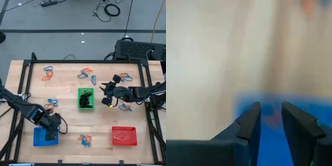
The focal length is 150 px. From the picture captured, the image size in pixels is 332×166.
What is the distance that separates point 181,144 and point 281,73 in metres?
0.186

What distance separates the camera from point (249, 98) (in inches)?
7.99

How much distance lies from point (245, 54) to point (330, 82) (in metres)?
0.135

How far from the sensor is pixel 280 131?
0.209 meters

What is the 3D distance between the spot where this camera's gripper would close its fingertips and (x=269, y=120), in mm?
104

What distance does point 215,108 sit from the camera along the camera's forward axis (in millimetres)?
198

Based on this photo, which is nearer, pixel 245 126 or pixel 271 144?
pixel 245 126

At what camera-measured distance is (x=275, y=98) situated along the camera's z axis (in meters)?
0.208

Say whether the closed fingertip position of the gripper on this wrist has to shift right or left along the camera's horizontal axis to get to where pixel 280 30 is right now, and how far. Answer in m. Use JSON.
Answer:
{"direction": "right", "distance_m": 0.028}

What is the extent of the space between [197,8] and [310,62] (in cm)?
17.0

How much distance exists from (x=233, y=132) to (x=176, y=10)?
18.8 centimetres

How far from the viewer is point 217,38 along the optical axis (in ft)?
0.645

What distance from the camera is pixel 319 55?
0.706 ft

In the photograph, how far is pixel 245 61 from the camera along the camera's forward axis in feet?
0.661

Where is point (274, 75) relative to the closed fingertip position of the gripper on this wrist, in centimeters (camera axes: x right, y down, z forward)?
(2.0, -3.1, 9.8)

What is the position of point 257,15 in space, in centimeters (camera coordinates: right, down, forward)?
(1.2, -9.2, 20.3)

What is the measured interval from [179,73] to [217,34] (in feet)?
0.225

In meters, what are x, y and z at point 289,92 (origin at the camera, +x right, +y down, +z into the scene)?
(0.058, 0.014, 0.210)

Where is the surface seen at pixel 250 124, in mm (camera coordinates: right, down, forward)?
(1, 20, 70)

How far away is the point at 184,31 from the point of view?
191 mm

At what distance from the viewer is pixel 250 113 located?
0.084 meters

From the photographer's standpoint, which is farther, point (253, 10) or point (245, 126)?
point (253, 10)

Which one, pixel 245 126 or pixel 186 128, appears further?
pixel 186 128

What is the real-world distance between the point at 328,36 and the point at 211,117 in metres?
0.204

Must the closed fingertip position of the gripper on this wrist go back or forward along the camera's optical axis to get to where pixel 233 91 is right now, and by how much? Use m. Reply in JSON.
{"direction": "forward", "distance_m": 0.091}
